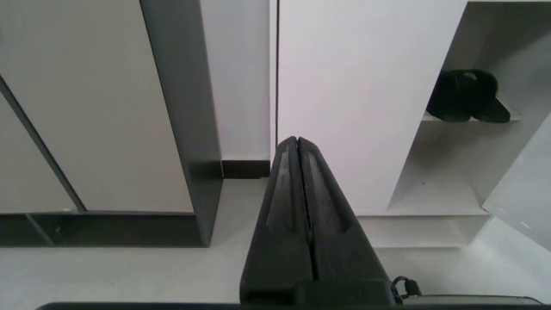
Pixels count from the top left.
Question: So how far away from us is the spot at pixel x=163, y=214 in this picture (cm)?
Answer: 75.5 centimetres

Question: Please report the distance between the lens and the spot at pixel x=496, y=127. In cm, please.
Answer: 69.8 centimetres

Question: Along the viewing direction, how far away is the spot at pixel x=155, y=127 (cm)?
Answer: 55.2 centimetres

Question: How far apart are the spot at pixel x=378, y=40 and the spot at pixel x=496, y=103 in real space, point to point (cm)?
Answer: 38.9 centimetres

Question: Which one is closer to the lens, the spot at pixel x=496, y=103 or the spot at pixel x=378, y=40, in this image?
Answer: the spot at pixel x=378, y=40

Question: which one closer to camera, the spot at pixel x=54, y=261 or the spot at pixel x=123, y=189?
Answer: the spot at pixel x=123, y=189

